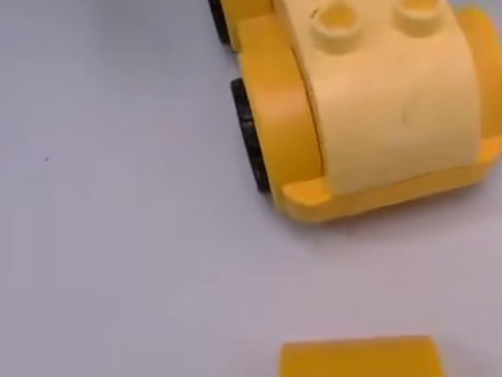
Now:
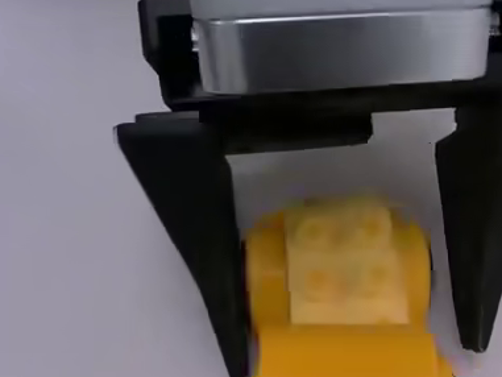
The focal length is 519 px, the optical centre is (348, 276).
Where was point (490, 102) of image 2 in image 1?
out of view
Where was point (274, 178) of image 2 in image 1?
out of view
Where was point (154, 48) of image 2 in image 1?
moved
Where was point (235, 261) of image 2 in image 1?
moved
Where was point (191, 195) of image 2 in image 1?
out of view
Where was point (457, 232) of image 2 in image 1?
out of view
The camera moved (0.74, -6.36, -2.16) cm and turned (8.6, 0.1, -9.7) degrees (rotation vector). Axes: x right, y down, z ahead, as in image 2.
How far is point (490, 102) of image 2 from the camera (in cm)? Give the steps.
Same point in image 1: out of view, so can't triangulate
Estimated depth ≈ 13.5 cm
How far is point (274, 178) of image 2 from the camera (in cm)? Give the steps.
Same point in image 1: out of view, so can't triangulate
Estimated depth ≈ 20.7 cm
